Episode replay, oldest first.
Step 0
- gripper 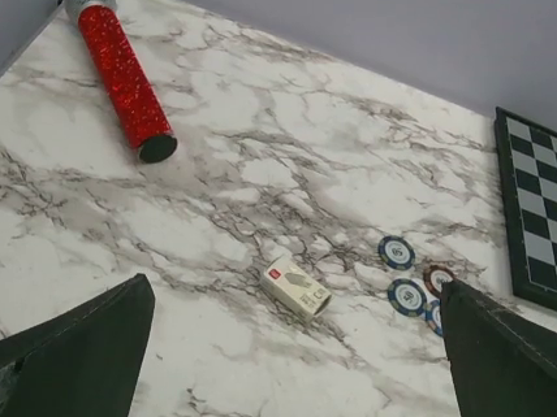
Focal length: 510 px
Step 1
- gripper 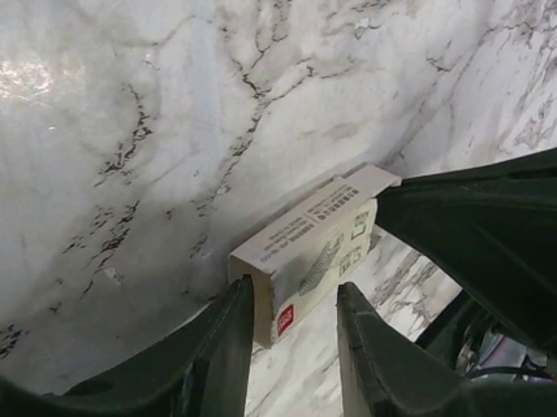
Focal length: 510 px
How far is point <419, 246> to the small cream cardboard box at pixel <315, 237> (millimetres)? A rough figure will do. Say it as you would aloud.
fifty-three millimetres

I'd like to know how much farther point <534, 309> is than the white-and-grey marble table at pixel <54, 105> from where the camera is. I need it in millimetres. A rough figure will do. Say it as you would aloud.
seventy-seven millimetres

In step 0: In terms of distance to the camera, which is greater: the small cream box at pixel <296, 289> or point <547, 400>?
the small cream box at pixel <296, 289>

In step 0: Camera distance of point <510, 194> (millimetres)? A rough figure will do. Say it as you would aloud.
five hundred eighty-one millimetres

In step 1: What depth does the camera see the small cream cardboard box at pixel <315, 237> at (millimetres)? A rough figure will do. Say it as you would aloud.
one hundred fifty-four millimetres

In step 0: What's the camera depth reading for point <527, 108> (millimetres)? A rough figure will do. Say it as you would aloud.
seven hundred six millimetres

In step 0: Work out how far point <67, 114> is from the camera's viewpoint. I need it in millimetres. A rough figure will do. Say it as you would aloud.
four hundred ninety-three millimetres

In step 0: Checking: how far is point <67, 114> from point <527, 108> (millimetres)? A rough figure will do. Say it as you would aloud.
five hundred ninety-five millimetres

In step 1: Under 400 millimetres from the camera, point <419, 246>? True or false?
true

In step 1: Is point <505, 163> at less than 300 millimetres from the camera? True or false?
true

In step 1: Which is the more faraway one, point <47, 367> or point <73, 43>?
point <47, 367>

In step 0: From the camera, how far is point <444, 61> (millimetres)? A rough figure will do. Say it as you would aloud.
six hundred seventy-eight millimetres

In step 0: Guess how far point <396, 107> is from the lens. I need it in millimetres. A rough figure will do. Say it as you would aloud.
six hundred sixty-three millimetres

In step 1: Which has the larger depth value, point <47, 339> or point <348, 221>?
point <348, 221>

